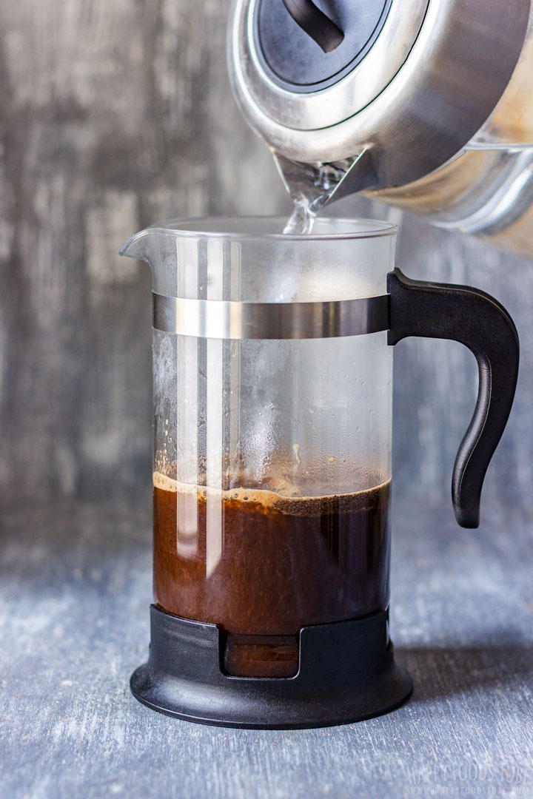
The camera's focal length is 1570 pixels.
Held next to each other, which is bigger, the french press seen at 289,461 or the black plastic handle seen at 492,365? the french press
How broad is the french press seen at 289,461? 13.3 cm
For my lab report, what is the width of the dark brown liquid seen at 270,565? 9.3 cm
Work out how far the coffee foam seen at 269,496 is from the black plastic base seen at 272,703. 8.4 cm
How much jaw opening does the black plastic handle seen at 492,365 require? 5.3 cm
